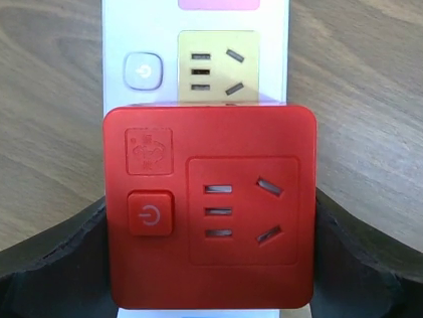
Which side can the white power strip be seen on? left
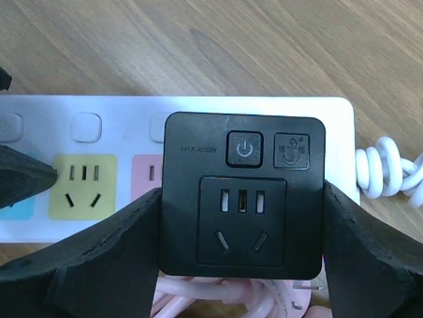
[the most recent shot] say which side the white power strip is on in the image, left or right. left
